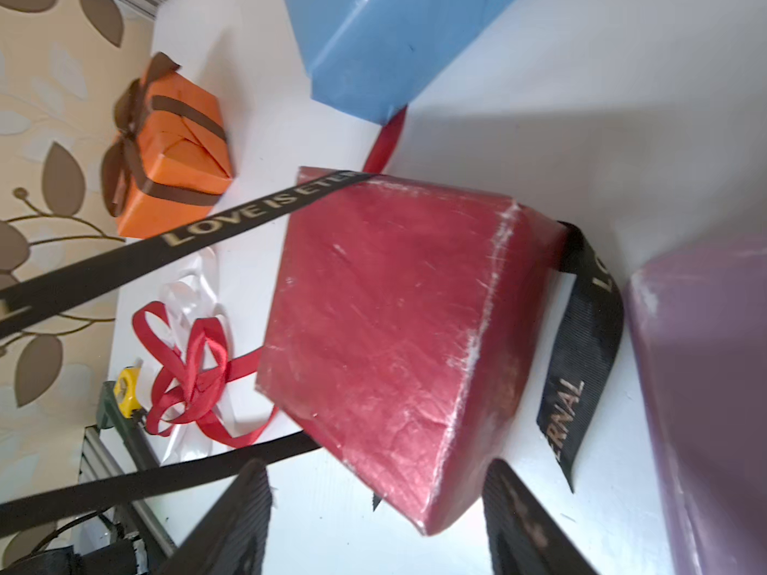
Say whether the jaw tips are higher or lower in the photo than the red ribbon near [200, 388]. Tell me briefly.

The jaw tips are lower in the photo.

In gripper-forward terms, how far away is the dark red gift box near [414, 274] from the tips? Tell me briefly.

8.0 cm or so.

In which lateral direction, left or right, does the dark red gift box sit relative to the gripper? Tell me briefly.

It's right for the dark red gift box.

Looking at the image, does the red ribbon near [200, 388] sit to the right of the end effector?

no

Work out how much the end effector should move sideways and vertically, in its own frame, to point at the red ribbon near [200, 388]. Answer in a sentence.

It's 19.9 cm left and 21.1 cm down in the gripper's frame.

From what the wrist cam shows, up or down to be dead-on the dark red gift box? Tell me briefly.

Camera frame says up.

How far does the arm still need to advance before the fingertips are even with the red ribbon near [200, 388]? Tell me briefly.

Roughly 25.9 cm ahead of the tips.

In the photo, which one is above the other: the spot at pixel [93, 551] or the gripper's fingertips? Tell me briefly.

The gripper's fingertips appear above the spot at pixel [93, 551] in the photo.

